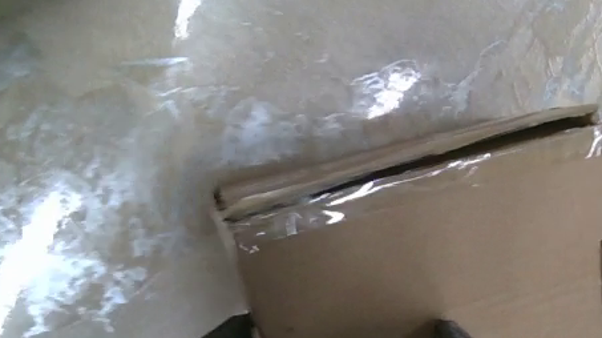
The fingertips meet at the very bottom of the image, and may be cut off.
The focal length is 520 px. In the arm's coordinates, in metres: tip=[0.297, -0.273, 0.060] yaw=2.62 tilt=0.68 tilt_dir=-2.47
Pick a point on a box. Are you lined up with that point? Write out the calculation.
Box: at (476, 226)
Going straight down, the gripper lands at: (342, 329)
Error right in the image ~ 0.035 m
Error up in the image ~ 0.030 m
Image right, in the arm's axes = (cos(yaw), sin(yaw)) = (cos(2.62), sin(2.62)) = (-0.867, 0.498)
Image up, in the arm's axes = (-sin(yaw), cos(yaw)) = (-0.498, -0.867)
Move = error right * image right + error up * image up = 0.035 * (-0.867, 0.498) + 0.030 * (-0.498, -0.867) = (-0.045, -0.009) m
Goal = tip + move = (0.297, -0.273) + (-0.045, -0.009) = (0.252, -0.282) m
Length of the move = sqrt((-0.045)**2 + (-0.009)**2) = 0.046 m
Lined up (within 0.02 m)? 0.046 >= 0.02, so no
